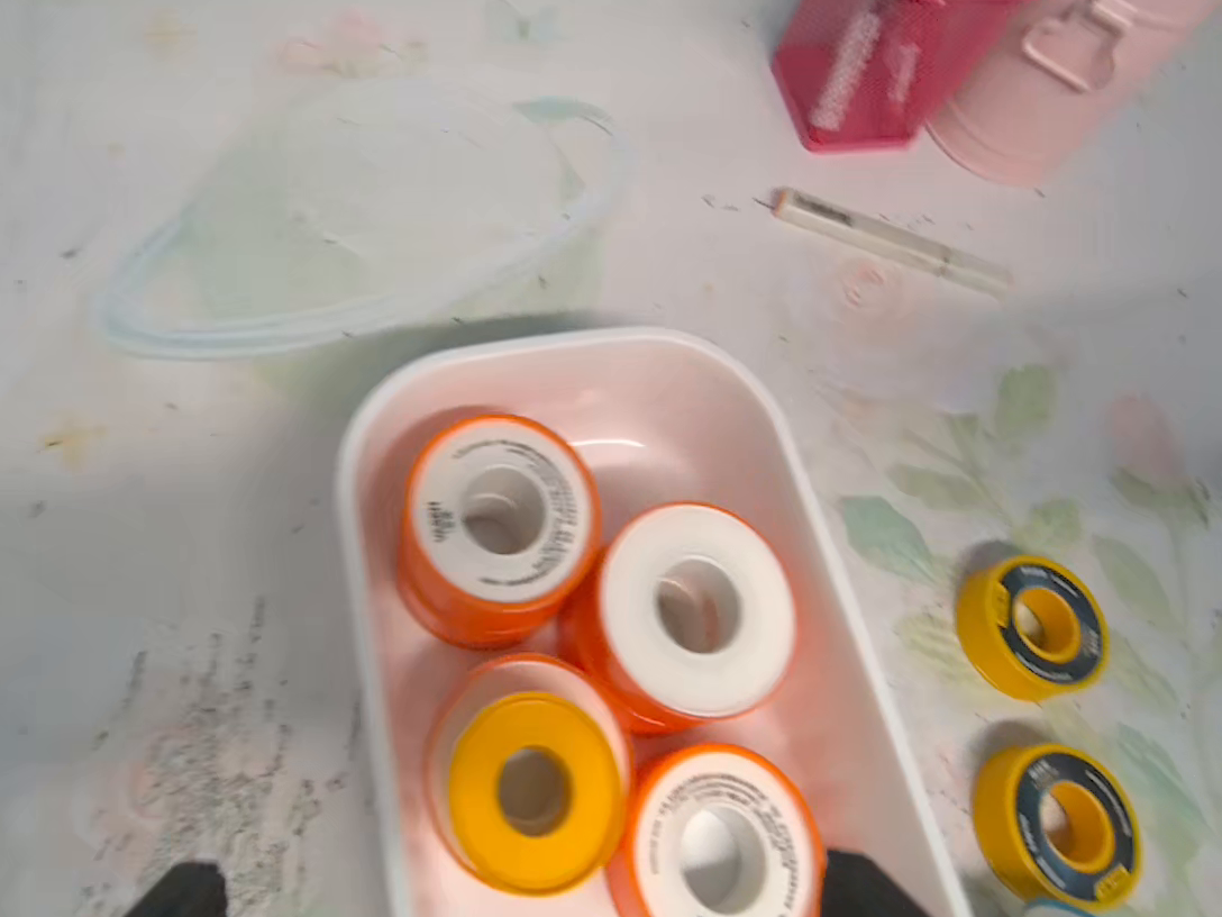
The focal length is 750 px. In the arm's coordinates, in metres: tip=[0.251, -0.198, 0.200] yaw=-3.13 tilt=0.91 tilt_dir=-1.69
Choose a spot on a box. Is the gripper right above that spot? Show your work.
Box: pixel (571, 351)
Spot straight below the gripper: (423, 830)
Offset right in the picture ≈ 0.044 m
Offset up in the picture ≈ 0.154 m
Picture right, in the arm's axes = (cos(yaw), sin(yaw)) = (cos(-3.13), sin(-3.13)) = (-1.000, -0.012)
Picture up, in the arm's axes = (-sin(yaw), cos(yaw)) = (0.012, -1.000)
Move = offset right · picture right + offset up · picture up = 0.044 · (-1.000, -0.012) + 0.154 · (0.012, -1.000) = (-0.042, -0.155) m
New position = tip + move = (0.251, -0.198) + (-0.042, -0.155) = (0.209, -0.353) m
Length of the move = √((-0.042)² + (-0.155)²) = 0.161 m
Lined up (within 0.02 m)? 0.161 ≥ 0.02, so no
